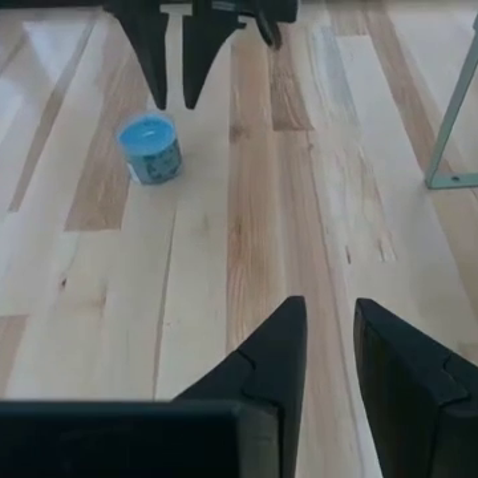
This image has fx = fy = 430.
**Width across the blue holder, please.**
4 centimetres.

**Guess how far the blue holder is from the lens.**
36 centimetres.

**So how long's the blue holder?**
6 centimetres.

